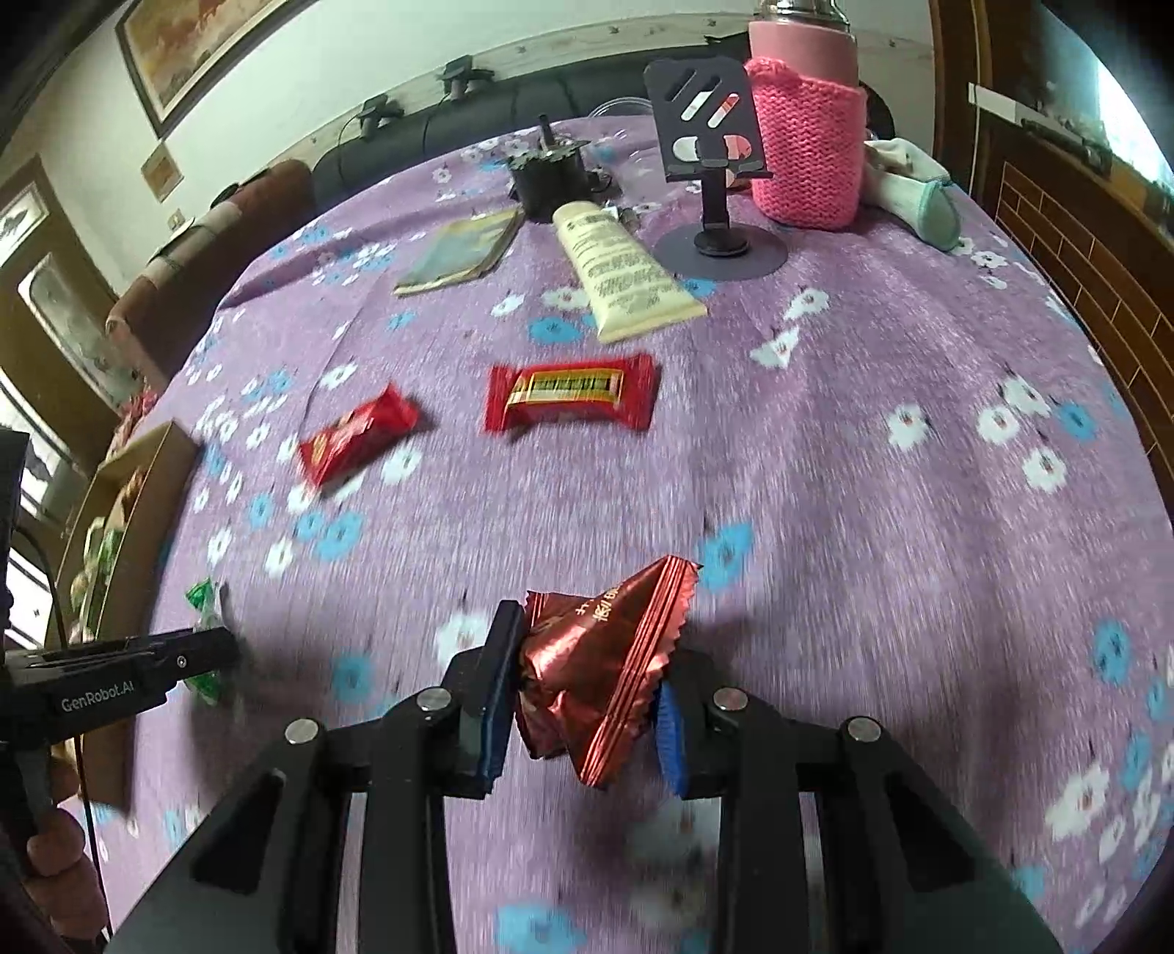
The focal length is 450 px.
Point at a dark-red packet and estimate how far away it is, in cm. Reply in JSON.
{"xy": [360, 435], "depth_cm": 19.0}
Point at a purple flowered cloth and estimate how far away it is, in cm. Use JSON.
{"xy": [894, 455], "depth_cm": 13.2}
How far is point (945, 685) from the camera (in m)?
0.090
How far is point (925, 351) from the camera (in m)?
0.149
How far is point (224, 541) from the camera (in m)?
0.201
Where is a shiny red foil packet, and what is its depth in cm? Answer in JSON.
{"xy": [593, 654], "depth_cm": 9.1}
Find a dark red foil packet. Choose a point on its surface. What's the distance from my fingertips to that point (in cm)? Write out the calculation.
Where the fingertips would meet: at (585, 620), depth ≈ 12.9 cm
Dark red foil packet: at (609, 389), depth ≈ 16.7 cm
Forward = object depth - fingertip depth = 16.7 - 12.9 = 3.8 cm
Right of the fingertips ≈ 0.9 cm
Down from the fingertips ≈ -7.7 cm
Distance = √(forward² + right² + down²) = √(3.8² + 0.9² + (-7.7)²) = 8.6 cm
